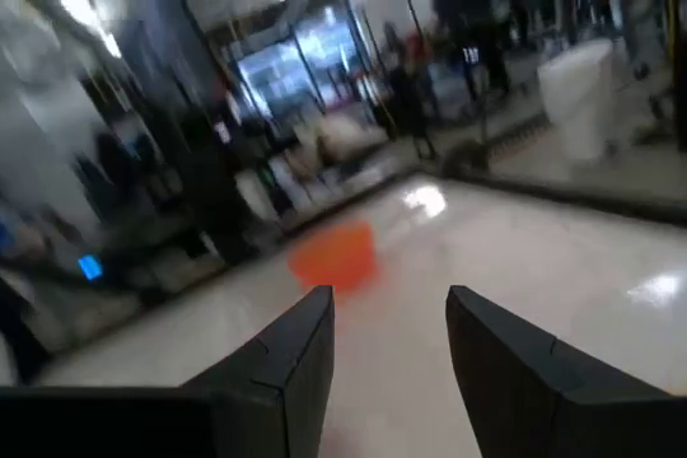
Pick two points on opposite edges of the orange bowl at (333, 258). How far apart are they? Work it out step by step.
Real size ~ 11.8 cm
Edge pixels: (294, 275), (375, 249)
Size in the image = sqrt((375 - 294)**2 + (275 - 249)**2) = 85 px
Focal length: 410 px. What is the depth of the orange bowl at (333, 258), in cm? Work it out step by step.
Depth = focal length * real size / size in the image = 410 * 11.8 / 85 = 56.9 cm
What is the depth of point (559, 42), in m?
3.517
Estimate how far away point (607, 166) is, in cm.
224.4
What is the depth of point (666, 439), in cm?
4.0
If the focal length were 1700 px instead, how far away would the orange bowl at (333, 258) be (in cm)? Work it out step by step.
Depth = focal length * real size / size in the image = 1700 * 11.8 / 85 = 236.0 cm
